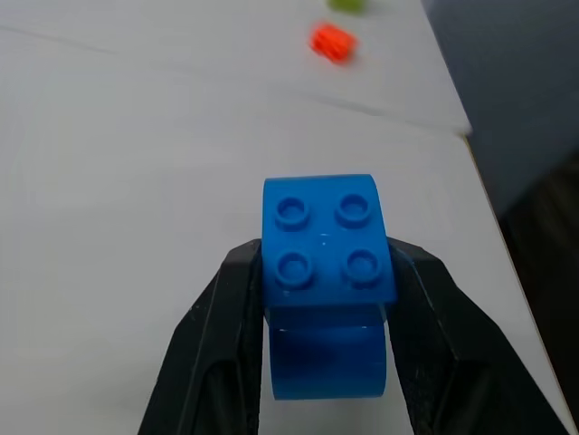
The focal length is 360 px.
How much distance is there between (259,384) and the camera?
7.6 centimetres

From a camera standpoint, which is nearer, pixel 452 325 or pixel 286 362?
pixel 452 325

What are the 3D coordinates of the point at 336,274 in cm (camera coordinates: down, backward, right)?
(1.3, -8.2, 1.2)

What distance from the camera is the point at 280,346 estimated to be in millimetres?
88

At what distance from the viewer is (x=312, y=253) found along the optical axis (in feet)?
0.278

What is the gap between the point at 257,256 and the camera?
0.274 ft

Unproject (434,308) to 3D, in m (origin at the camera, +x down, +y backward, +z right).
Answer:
(0.017, -0.065, 0.027)

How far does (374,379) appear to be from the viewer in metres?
0.087

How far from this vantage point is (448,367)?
0.196 ft

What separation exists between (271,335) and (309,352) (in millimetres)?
10

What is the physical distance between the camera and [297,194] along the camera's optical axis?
0.093 metres

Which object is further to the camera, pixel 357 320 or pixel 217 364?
pixel 357 320

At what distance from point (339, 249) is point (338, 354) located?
0.085 feet

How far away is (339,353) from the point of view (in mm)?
87

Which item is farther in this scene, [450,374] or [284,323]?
[284,323]

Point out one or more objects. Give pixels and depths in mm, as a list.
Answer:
- blue brick [324,240]: 86 mm

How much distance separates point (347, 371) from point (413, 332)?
0.023m
